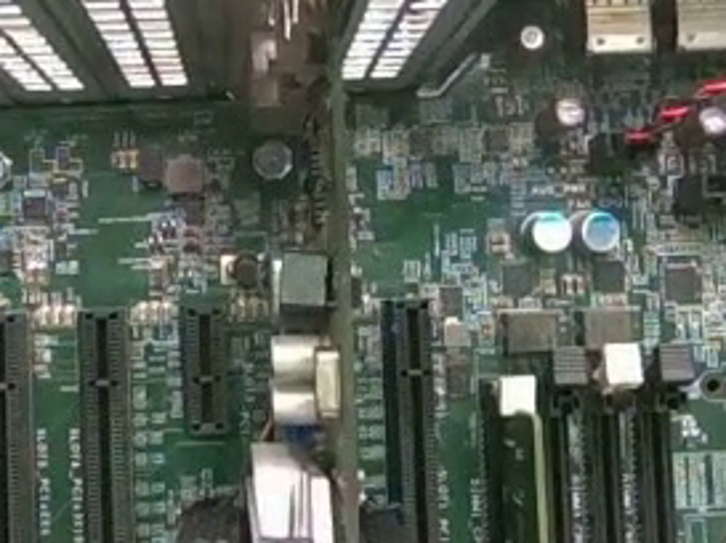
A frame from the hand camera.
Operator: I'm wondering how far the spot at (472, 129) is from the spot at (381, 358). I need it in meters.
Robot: I'd say 0.051 meters.
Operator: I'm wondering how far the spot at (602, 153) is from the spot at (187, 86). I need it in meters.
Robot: I'd say 0.087 meters.
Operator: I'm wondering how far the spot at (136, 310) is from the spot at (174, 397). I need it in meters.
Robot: I'd say 0.019 meters.
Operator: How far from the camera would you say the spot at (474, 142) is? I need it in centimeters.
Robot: That's 22.2 centimeters.
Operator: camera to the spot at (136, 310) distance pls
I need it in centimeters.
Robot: Roughly 21.3 centimeters.
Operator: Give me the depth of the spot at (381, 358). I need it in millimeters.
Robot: Looks like 217 millimeters.
